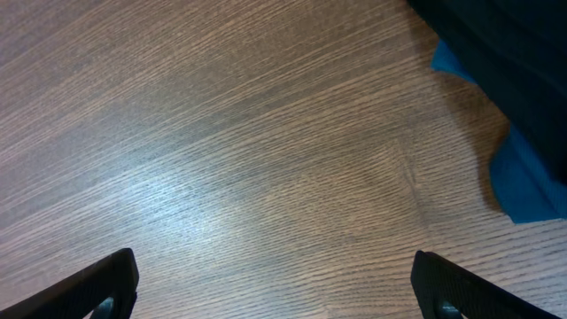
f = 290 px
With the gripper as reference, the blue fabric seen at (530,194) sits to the right.
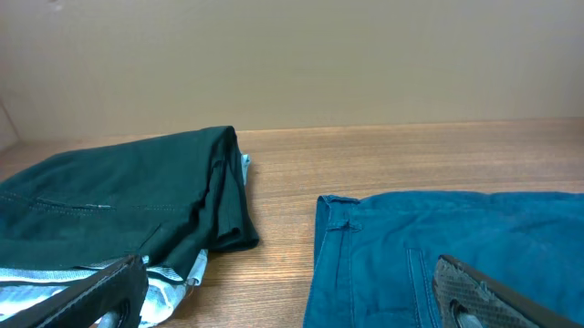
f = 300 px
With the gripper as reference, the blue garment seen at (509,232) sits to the right.
